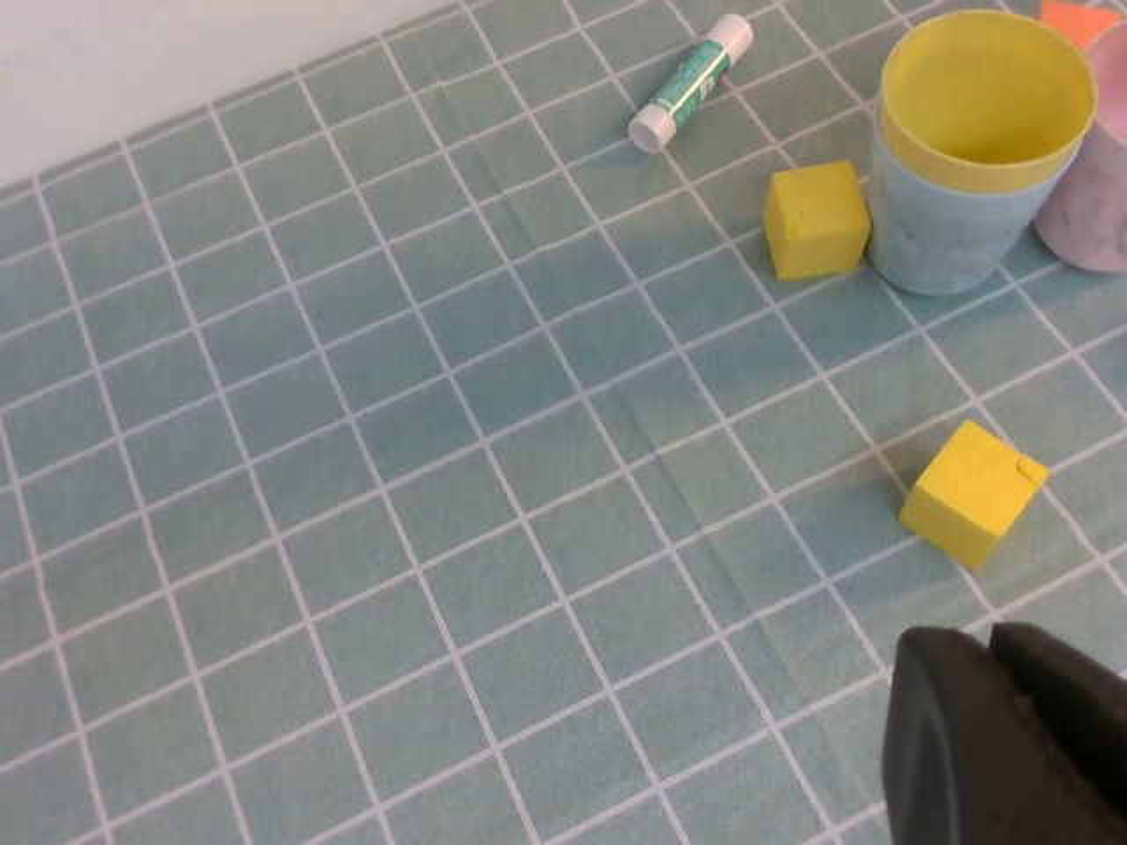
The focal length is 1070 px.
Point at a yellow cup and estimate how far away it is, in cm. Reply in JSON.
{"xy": [988, 92], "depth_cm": 44.3}
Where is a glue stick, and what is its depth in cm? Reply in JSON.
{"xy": [662, 115], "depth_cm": 52.1}
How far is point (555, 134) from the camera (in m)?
0.547
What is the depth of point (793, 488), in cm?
44.7
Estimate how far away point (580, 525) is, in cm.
44.7
